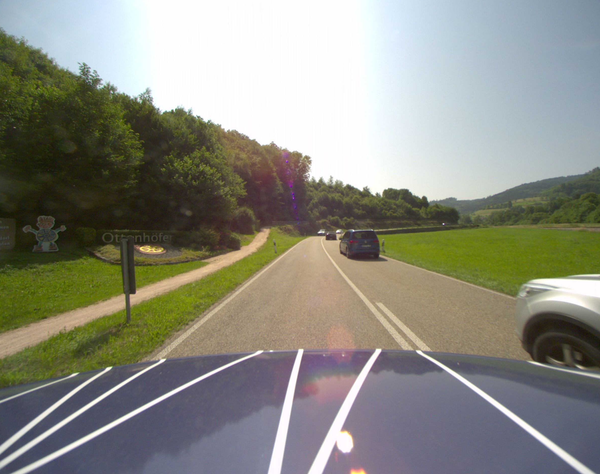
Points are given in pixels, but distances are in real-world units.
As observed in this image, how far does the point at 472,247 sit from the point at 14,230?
107 feet

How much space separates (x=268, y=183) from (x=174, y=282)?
52.2m

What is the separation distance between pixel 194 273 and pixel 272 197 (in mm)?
47142

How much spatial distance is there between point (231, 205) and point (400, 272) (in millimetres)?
19569

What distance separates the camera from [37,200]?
12849mm

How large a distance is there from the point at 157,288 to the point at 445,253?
20.4m

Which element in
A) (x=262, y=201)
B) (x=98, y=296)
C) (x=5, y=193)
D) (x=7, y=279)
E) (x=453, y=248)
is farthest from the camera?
(x=262, y=201)

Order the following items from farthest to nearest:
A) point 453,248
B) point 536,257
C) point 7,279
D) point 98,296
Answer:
point 453,248, point 536,257, point 7,279, point 98,296

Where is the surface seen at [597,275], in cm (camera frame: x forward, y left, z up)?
(904, -1178, -153)

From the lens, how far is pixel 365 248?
429 inches

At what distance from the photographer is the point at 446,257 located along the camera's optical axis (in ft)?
53.1

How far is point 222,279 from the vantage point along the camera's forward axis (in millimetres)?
8480

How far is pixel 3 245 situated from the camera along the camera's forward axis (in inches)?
405

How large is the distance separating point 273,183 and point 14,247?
50529mm

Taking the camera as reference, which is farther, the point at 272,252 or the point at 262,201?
the point at 262,201

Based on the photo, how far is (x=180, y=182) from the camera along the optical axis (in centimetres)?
1880

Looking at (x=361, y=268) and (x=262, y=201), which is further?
(x=262, y=201)

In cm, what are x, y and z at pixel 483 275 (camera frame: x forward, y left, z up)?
(924, -738, -156)

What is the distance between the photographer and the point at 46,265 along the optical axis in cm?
996

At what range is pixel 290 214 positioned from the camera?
75.4 metres

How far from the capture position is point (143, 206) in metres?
19.6

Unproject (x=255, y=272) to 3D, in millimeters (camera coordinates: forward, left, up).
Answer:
(9532, 1834, -1480)
